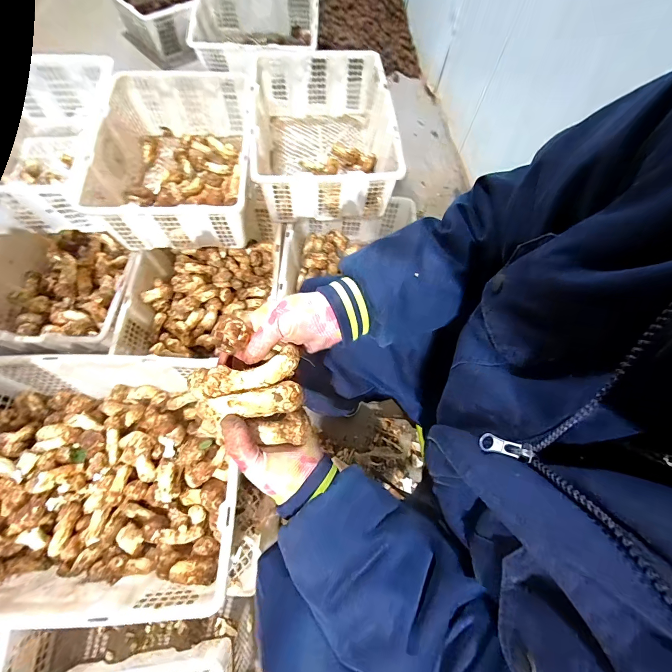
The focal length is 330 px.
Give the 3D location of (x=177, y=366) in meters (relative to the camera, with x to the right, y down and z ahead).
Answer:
(-0.271, 0.051, 0.561)

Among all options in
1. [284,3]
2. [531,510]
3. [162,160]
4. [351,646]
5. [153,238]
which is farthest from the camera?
[284,3]

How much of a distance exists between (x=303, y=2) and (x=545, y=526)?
1726mm

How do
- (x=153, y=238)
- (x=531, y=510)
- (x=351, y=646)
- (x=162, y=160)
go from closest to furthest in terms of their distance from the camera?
(x=531, y=510) → (x=351, y=646) → (x=153, y=238) → (x=162, y=160)

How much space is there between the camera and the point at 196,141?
2.886 ft

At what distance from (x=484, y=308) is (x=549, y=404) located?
0.262 ft

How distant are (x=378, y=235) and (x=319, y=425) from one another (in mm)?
597

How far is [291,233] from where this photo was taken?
85.7 centimetres

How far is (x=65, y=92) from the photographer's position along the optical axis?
2.907 ft

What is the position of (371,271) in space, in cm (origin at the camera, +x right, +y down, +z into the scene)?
(3.4, -6.2, 31.3)

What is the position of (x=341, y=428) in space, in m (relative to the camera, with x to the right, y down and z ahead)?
(0.014, 0.231, 0.824)

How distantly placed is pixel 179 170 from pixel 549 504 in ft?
3.45

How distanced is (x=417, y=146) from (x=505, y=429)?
1.26 m

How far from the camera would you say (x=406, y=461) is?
79.2 centimetres

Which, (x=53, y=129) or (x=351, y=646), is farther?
(x=53, y=129)

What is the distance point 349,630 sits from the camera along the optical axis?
255 mm

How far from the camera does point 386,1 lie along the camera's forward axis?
136.0cm

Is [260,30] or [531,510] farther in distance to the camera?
[260,30]

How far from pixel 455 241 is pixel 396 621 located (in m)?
0.32

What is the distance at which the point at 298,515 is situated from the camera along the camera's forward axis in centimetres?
29.1

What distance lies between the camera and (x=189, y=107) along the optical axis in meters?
0.91

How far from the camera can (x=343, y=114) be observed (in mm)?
1014

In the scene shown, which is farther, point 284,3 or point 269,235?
point 284,3
